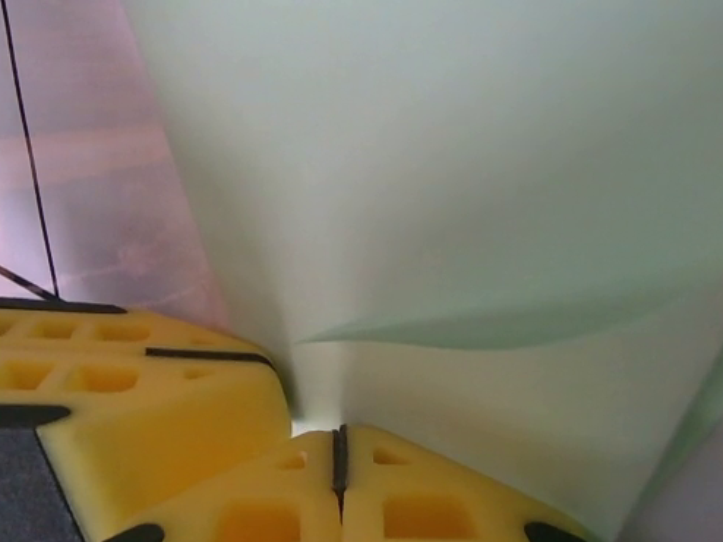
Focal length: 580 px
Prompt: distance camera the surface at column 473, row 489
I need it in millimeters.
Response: Roughly 72 millimeters.

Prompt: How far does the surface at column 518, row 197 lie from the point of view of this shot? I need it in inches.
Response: Roughly 2.6 inches.

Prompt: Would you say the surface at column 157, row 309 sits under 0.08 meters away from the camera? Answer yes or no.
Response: No.

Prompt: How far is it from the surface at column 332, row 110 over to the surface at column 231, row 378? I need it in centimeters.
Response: Roughly 4.5 centimeters.

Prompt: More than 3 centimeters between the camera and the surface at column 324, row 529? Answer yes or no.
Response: Yes.

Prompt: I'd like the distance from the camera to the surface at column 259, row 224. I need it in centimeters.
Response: Roughly 9.9 centimeters.

